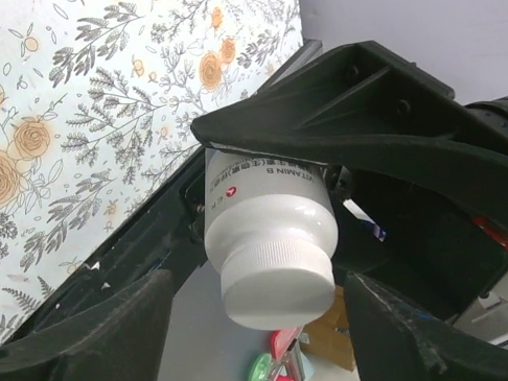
[request] The white pill bottle @ [271, 224] closer than 45 mm to the fingertips?
[reply] Yes
[request] The cap @ [277, 282] closer than 10 mm to the fingertips?
[reply] No
